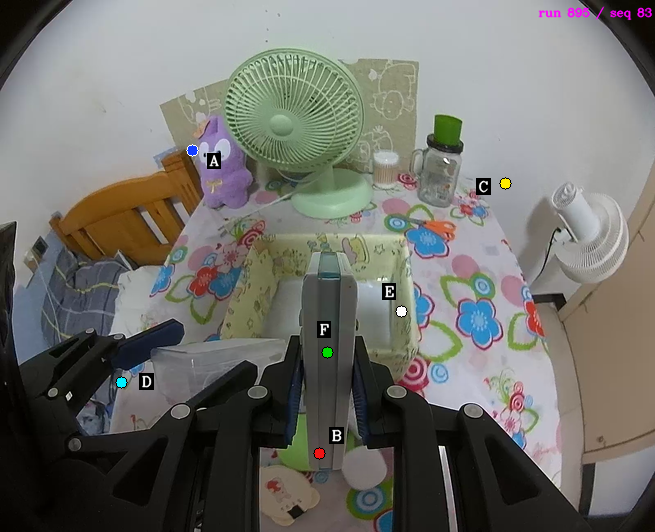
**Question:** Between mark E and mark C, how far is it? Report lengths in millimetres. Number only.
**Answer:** 589

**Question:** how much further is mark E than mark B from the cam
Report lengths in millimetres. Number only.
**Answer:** 147

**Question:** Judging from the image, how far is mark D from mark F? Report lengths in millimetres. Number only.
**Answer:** 448

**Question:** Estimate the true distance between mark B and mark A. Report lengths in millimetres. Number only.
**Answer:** 688

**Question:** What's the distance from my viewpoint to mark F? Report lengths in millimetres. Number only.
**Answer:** 93

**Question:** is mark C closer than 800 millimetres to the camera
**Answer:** Yes

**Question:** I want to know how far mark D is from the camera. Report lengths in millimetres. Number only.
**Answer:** 309

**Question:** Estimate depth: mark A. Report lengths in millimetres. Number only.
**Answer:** 525

